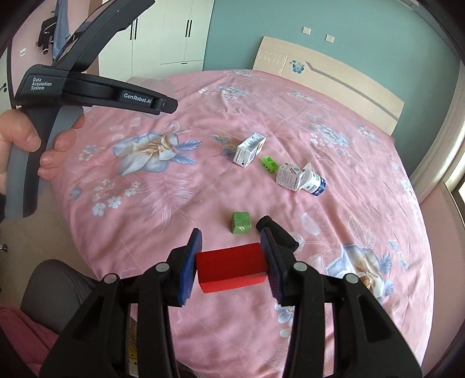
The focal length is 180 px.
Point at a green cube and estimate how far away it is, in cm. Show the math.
Position in the image: (240, 222)
Edge pixels: (241, 211), (241, 233)
Span in the image = 233 − 211 = 22 px
Actual span ≈ 4.0 cm
Depth = focal length × actual span / span in the image = 180 × 4.0 / 22 = 32.7 cm
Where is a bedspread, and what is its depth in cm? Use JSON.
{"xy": [174, 233], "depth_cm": 28.7}
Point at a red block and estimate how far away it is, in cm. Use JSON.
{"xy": [231, 267], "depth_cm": 9.2}
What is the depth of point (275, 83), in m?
1.388
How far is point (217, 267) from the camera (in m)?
0.092
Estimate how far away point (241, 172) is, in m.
0.434
